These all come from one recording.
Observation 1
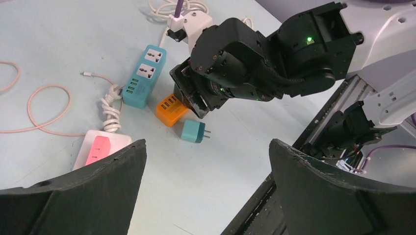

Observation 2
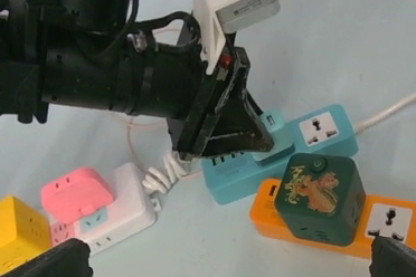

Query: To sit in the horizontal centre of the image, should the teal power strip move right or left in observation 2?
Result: left
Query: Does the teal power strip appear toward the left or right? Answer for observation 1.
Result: left
